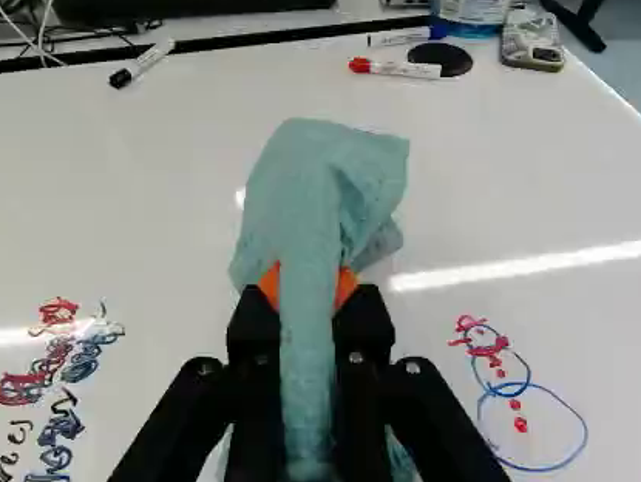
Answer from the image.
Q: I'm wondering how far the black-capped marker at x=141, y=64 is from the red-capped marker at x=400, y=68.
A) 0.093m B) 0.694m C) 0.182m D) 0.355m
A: D)
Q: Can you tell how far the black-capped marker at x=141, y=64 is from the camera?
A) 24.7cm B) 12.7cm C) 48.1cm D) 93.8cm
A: C)
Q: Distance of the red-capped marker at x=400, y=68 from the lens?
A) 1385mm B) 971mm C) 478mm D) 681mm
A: C)
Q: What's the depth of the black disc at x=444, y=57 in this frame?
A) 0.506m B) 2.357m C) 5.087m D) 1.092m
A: A)
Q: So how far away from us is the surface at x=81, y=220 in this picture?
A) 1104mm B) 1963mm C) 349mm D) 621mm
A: C)
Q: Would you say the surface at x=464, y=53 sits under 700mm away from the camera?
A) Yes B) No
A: A)
